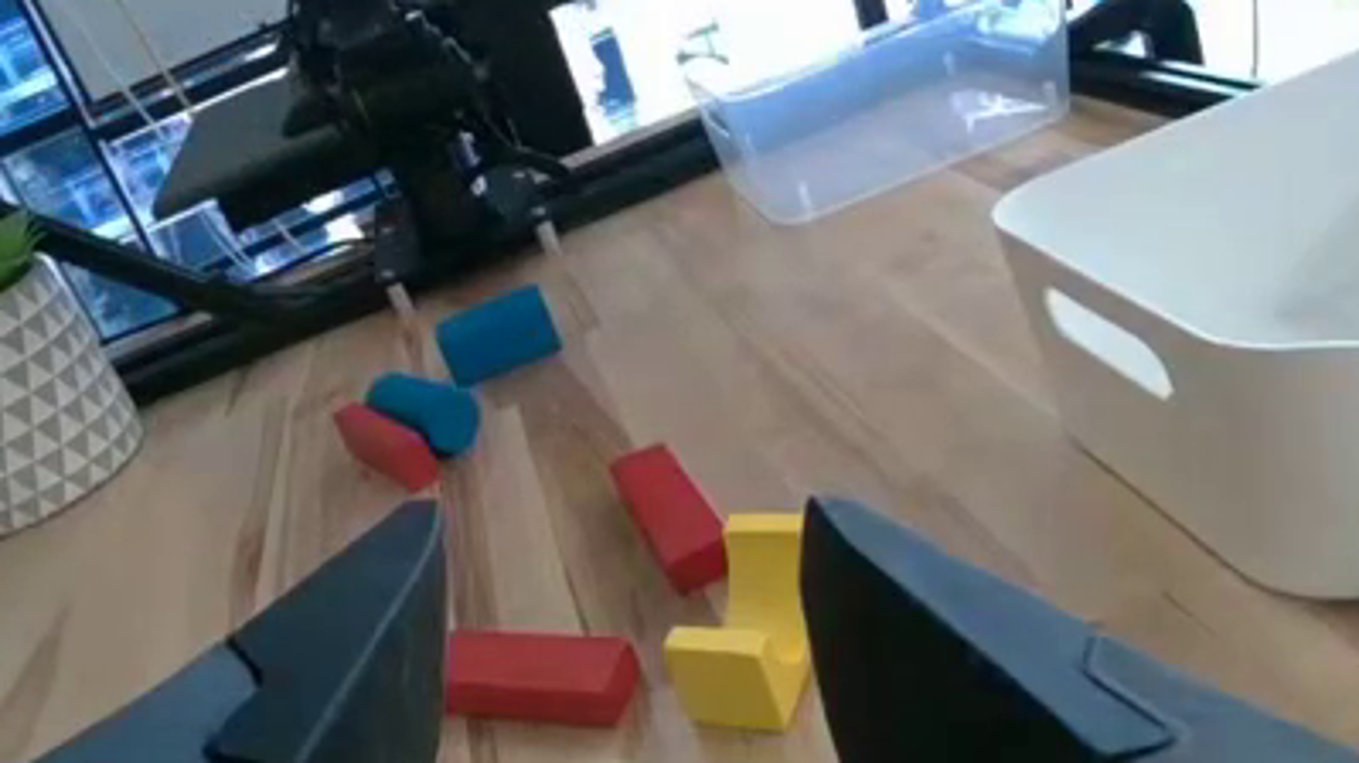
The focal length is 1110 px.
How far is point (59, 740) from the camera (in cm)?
43.5
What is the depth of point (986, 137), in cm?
62.4
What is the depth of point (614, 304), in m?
0.61
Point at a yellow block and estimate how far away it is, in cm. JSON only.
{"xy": [747, 611], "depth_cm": 33.9}
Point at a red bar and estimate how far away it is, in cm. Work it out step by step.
Pixel: (543, 676)
Edges: (538, 724), (546, 632)
Apparent span = sqrt((546 - 538)^2 + (724 - 632)^2) = 92 px
Actual span: about 2.8 cm
Depth = focal length * actual span / apparent span = 1110 * 2.8 / 92 = 33.8 cm
